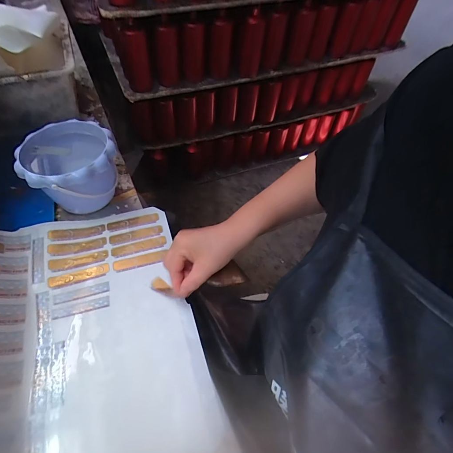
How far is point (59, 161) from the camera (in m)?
0.469
